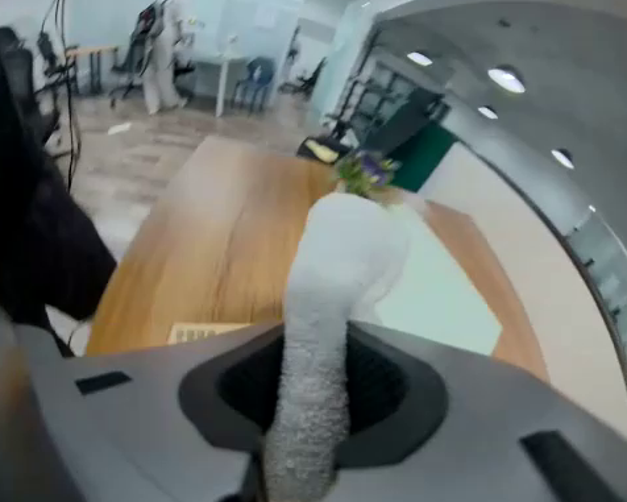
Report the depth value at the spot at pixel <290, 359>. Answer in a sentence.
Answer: It's 9.6 cm away.
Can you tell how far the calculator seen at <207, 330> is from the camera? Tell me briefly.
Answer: 21.0 cm.
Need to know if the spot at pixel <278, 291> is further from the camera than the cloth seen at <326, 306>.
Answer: Yes
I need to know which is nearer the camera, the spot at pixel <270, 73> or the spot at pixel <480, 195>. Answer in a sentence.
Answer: The spot at pixel <480, 195> is nearer.
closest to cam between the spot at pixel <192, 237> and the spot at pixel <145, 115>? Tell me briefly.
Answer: Should be the spot at pixel <192, 237>.
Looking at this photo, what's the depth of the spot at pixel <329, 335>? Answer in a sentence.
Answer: It's about 9.8 cm away.
